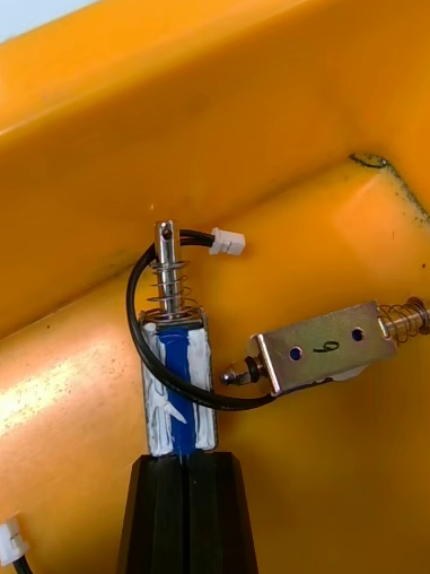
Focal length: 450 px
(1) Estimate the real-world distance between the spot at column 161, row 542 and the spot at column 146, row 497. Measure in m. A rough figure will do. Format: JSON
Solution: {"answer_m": 0.01}
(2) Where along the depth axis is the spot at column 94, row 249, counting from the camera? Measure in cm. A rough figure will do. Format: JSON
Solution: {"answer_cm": 10}
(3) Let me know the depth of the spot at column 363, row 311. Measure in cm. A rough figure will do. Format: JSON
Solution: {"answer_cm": 11}
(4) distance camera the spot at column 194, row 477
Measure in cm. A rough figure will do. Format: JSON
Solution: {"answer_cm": 9}
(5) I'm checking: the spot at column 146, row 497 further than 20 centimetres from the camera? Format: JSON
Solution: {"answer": false}
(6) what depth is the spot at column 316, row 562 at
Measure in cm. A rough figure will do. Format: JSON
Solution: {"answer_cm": 11}
